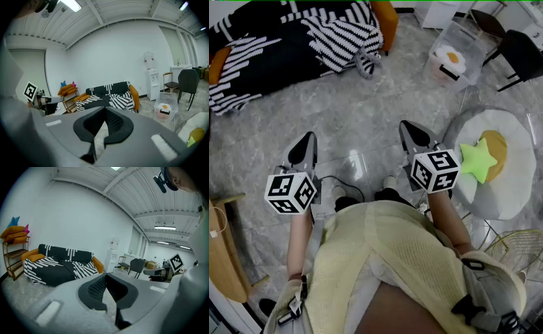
The camera is separated from the point at (101, 234) by 1.61 m.
The point at (107, 247) has a depth from the camera of 1.82 m.
Comparing the point at (78, 252) and the point at (110, 220), the smaller distance from the camera belongs to the point at (78, 252).
The camera depth at the point at (121, 206) is 1.67 m.
The range from the camera to the point at (97, 254) is 1.65 m.
In camera coordinates, the point at (134, 254) has a depth of 3.28 m.
